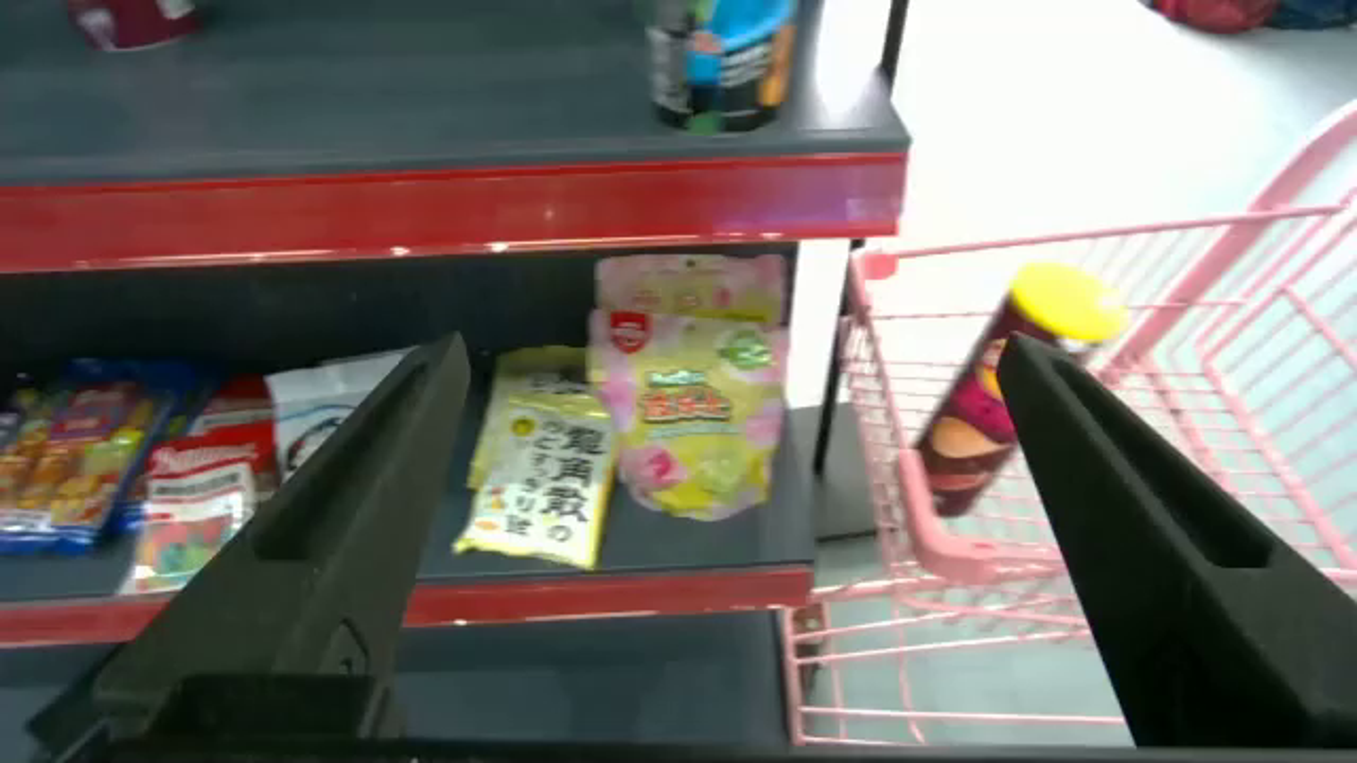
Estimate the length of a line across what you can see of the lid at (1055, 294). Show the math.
Real size ≈ 6.5 cm
Endpoints: (1020, 272), (1116, 332)
Size in pixels = √((1116 − 1020)² + (332 − 272)²) = 113 px
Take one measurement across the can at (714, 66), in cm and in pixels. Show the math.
Real size ≈ 6.4 cm
Endpoints: (651, 66), (789, 66)
Size in pixels = 789 − 651 = 138 px
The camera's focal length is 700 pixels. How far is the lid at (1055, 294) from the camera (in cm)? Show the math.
Depth = focal length × real size / size in pixels = 700 × 6.5 / 113 = 40.3 cm
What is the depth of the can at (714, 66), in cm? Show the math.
Depth = focal length × real size / size in pixels = 700 × 6.4 / 138 = 32.5 cm
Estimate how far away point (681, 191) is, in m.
0.334
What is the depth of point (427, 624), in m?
0.653
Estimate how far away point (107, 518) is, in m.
0.676
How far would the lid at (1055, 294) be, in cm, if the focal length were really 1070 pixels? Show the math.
Depth = focal length × real size / size in pixels = 1070 × 6.5 / 113 = 61.5 cm
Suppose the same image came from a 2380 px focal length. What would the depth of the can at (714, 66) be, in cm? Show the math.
Depth = focal length × real size / size in pixels = 2380 × 6.4 / 138 = 110.4 cm
